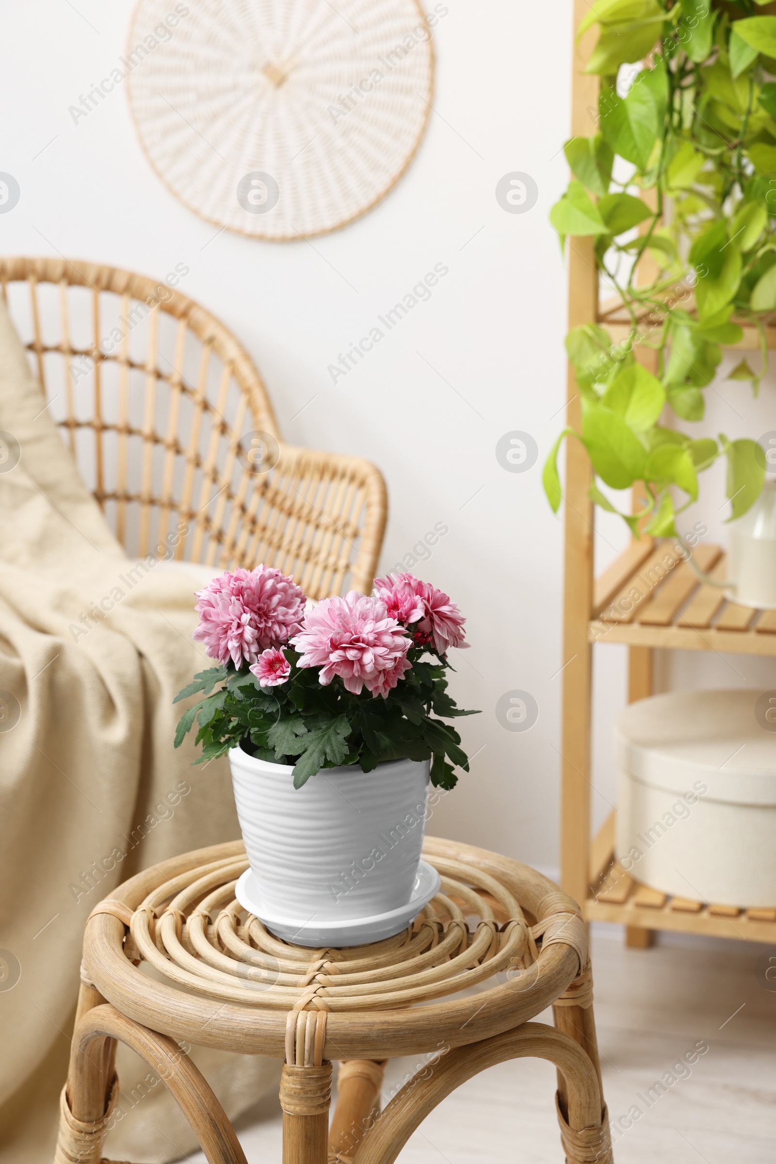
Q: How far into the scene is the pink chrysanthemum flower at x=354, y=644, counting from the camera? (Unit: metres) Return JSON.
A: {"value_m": 1.19}
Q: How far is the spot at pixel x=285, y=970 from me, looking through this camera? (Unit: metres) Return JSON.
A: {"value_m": 1.22}
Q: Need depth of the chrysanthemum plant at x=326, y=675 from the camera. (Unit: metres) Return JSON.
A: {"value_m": 1.19}
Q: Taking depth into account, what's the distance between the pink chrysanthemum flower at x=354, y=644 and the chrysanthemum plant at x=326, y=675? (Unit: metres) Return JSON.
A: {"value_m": 0.03}
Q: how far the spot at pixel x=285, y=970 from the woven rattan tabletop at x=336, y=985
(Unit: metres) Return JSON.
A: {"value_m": 0.04}
